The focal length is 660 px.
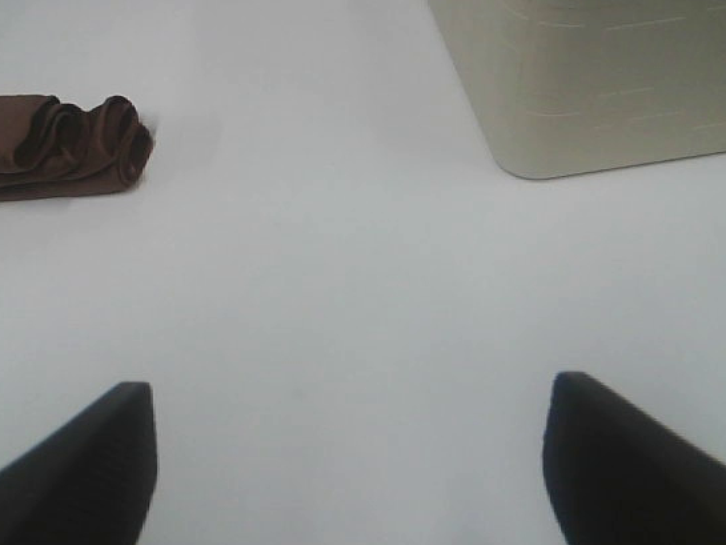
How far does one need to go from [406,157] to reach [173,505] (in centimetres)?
29.5

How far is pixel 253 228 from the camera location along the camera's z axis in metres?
0.475

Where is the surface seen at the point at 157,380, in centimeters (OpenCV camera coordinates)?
(-12.4, 6.5, 40.4)

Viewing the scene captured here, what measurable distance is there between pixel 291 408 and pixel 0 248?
0.821 feet

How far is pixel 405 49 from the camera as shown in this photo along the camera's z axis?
0.596 metres

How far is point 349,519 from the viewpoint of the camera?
1.153 feet

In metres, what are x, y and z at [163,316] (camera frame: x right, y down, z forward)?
(-0.130, 0.029, 0.431)

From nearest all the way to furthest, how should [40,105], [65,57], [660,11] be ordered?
[660,11]
[40,105]
[65,57]

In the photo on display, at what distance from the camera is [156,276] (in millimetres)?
452

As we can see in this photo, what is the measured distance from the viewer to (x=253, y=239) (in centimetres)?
46.9

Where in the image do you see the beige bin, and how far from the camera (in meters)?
(598,64), 0.401 meters

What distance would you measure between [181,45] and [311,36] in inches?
4.74

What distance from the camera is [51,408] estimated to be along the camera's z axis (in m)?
0.395

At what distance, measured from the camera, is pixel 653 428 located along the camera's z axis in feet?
0.324

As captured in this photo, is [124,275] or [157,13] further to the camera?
[157,13]

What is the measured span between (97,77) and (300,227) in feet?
0.864

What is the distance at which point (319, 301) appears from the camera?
434mm

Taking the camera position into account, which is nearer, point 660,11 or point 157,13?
point 660,11
